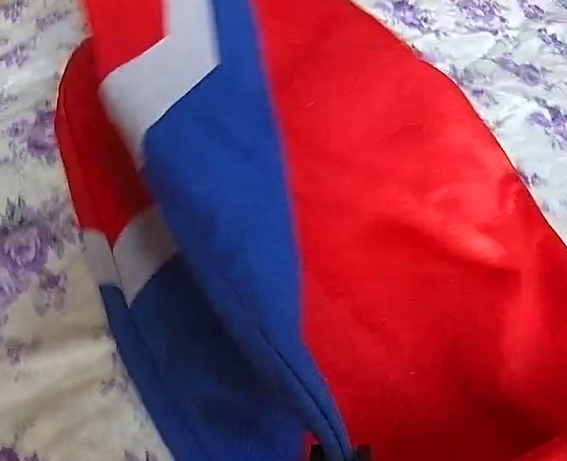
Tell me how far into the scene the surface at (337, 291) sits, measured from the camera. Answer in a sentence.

In camera coordinates, the surface at (337, 291) has a depth of 167 mm.

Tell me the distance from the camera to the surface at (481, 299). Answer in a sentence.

The estimated depth of the surface at (481, 299) from the camera is 166 mm.

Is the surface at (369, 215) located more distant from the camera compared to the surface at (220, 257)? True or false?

True

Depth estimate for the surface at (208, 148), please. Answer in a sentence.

The surface at (208, 148) has a depth from the camera of 162 mm.

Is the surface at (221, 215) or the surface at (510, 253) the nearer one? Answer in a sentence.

Comparing how far the surface at (221, 215) and the surface at (510, 253) are from the camera, the nearer is the surface at (221, 215).

